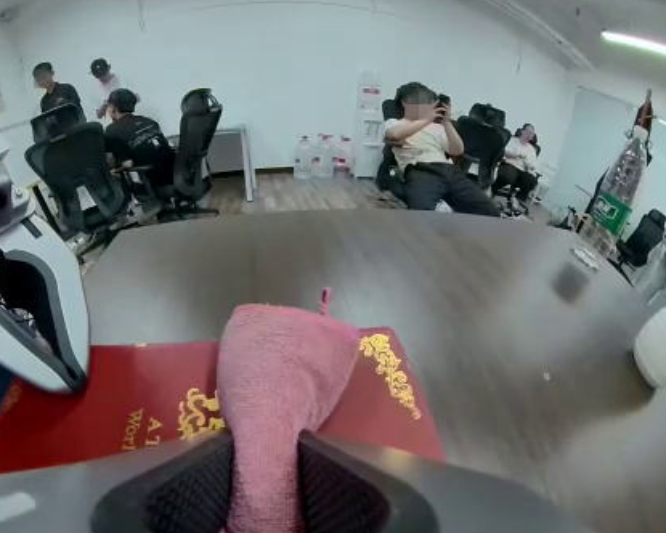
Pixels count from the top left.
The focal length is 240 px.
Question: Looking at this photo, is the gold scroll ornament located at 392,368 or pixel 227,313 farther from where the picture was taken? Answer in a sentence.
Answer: That's pixel 227,313.

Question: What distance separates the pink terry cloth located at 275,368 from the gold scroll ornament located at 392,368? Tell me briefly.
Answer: About 7.0 cm.

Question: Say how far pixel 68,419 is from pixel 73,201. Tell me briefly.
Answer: Roughly 194.6 cm.

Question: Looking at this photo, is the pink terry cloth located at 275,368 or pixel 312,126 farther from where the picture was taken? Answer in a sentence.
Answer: My answer is pixel 312,126.

